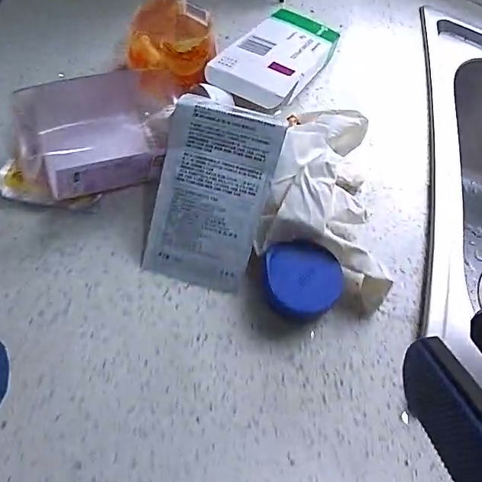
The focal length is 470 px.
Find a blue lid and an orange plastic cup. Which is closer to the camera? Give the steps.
Blue lid: pixel (302, 279), depth ≈ 24.9 cm
Orange plastic cup: pixel (173, 42), depth ≈ 28.8 cm
Compare the depths: 24.9 < 28.8
Closer: blue lid
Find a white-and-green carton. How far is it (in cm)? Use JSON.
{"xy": [273, 57], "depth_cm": 30.5}
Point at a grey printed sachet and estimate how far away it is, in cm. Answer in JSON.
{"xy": [215, 192], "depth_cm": 25.7}
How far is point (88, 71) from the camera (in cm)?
34.8
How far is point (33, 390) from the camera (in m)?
0.225
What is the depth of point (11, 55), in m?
0.355
